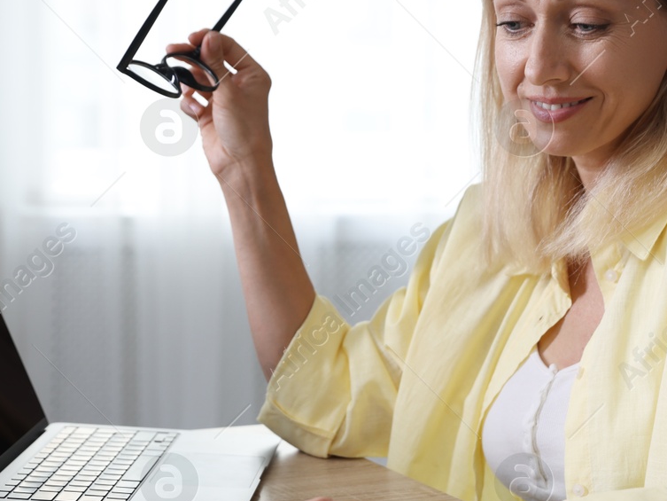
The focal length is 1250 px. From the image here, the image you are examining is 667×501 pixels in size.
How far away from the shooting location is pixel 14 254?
323 centimetres

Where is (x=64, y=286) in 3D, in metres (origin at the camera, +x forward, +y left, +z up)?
(3.29, 0.71, -0.10)

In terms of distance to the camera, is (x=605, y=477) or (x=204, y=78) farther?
(x=204, y=78)

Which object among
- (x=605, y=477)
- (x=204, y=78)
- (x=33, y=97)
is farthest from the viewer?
(x=33, y=97)

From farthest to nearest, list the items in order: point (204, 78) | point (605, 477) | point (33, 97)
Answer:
point (33, 97) → point (204, 78) → point (605, 477)

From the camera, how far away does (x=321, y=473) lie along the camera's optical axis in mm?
1257

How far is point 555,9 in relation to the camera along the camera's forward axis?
1216 millimetres

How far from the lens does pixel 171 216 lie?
3342mm

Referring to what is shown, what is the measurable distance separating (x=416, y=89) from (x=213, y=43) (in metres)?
2.23

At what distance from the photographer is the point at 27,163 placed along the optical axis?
3.24 metres

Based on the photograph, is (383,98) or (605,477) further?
(383,98)

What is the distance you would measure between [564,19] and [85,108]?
2224 mm

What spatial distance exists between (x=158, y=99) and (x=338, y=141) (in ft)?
1.70

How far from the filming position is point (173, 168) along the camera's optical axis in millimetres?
3326

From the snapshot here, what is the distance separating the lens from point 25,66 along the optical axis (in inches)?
126

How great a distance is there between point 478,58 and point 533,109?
0.18m

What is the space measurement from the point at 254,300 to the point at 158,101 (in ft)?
6.34

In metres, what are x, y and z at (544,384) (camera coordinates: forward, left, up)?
(1.28, -0.22, -0.14)

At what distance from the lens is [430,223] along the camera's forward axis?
3639mm

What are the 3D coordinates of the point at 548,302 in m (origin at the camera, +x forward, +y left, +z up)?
(1.34, -0.23, -0.06)

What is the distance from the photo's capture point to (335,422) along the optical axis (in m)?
1.36

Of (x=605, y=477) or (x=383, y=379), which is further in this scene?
(x=383, y=379)

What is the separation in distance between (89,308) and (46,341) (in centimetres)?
14
